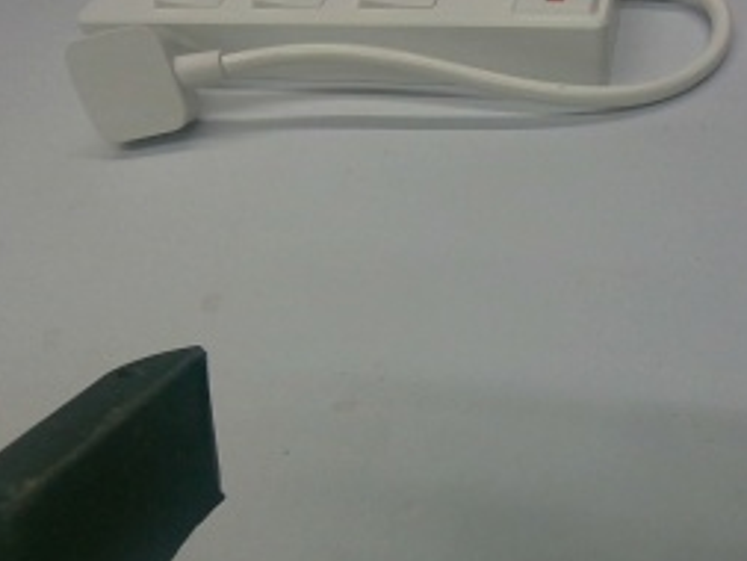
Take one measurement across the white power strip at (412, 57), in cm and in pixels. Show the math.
Physical span: about 22.9 cm
Endpoints: (69, 57), (721, 57)
Span in the image = 721 - 69 = 652 px
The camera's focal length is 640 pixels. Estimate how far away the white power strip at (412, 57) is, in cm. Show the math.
Depth = focal length * physical span / span in the image = 640 * 22.9 / 652 = 22.5 cm
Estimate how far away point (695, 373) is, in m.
0.16
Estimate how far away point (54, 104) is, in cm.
26.7
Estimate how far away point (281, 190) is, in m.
0.22
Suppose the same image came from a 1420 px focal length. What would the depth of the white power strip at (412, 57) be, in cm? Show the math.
Depth = focal length * physical span / span in the image = 1420 * 22.9 / 652 = 49.9 cm
